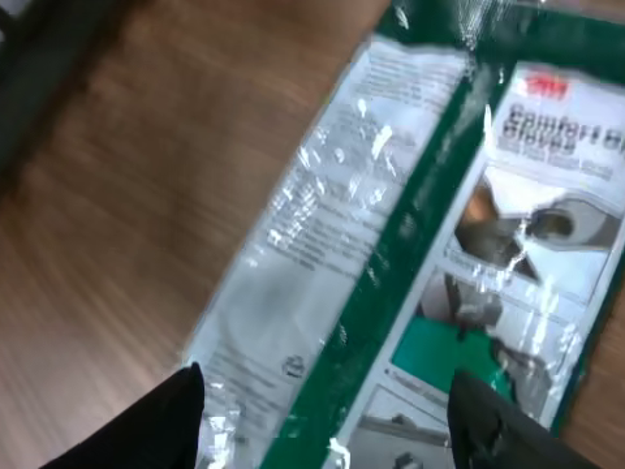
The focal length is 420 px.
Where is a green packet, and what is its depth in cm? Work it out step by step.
Pixel: (431, 262)
Endpoints: (285, 173), (606, 316)
Size in pixels = sqrt((606 - 285)^2 + (316 - 173)^2) = 351 px
Real size: about 13.2 cm
Depth = focal length * real size / size in pixels = 420 * 13.2 / 351 = 15.8 cm
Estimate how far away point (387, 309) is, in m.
0.157
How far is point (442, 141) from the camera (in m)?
0.172
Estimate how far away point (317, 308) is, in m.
0.163
